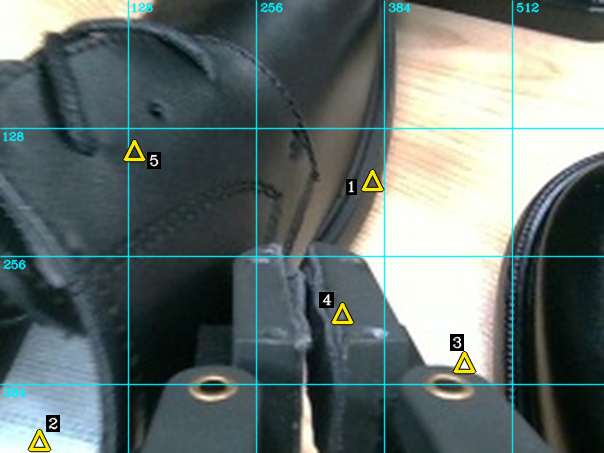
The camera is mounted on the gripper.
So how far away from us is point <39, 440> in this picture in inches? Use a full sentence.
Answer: The distance from the camera to point <39, 440> comes out to 6.6 in.
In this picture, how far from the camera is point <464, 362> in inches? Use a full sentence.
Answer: From where the picture was taken, point <464, 362> is about 6.3 in away.
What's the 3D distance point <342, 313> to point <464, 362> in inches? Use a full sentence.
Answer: The actual distance between point <342, 313> and point <464, 362> is close to 3.5 in.
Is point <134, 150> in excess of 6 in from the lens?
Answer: No.
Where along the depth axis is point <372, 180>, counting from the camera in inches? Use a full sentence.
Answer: Relative to the camera, point <372, 180> sits at a depth of 7.4 in.
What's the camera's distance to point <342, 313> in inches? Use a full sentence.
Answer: Relative to the camera, point <342, 313> sits at a depth of 3.3 in.
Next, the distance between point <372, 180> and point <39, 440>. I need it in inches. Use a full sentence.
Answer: Taking depth into account, point <372, 180> and point <39, 440> are 5.1 in apart.
